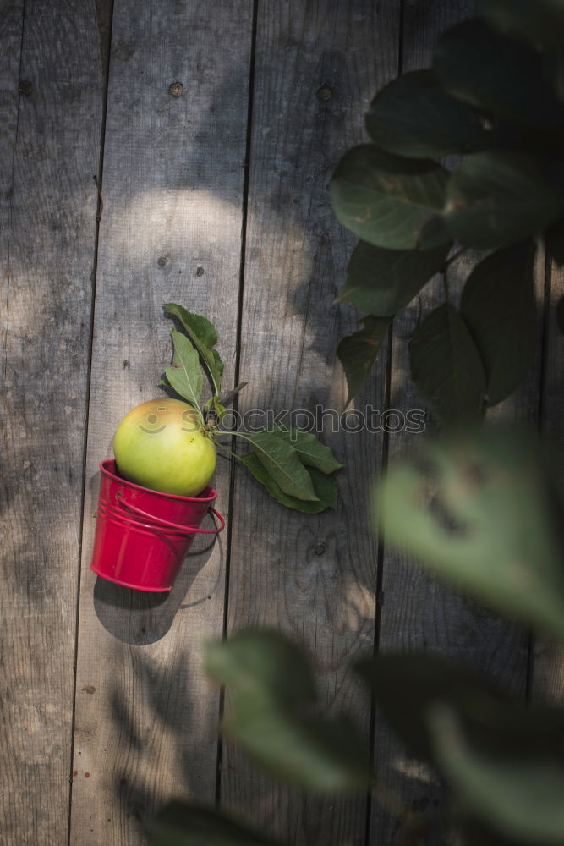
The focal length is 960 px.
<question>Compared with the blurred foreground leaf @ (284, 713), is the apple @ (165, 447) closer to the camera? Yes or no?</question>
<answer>no</answer>
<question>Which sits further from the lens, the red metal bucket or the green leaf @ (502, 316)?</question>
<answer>the red metal bucket</answer>
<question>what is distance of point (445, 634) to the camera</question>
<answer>642 millimeters</answer>
